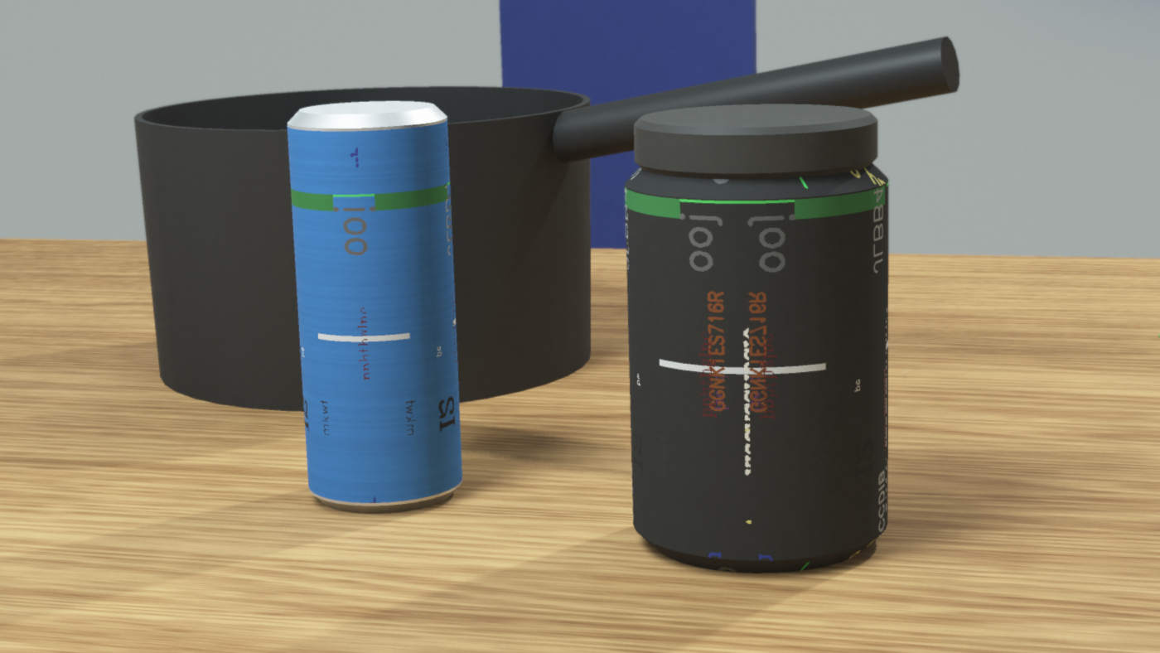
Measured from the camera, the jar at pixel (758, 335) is 57 centimetres away.
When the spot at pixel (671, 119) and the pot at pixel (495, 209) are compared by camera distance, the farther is the pot at pixel (495, 209).
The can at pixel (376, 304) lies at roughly 65 centimetres from the camera.
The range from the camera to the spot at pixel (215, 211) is 80 centimetres.
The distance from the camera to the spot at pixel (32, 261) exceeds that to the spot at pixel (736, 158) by 63 centimetres.
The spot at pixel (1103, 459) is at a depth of 71 centimetres.
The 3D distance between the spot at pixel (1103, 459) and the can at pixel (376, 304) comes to 26 centimetres.
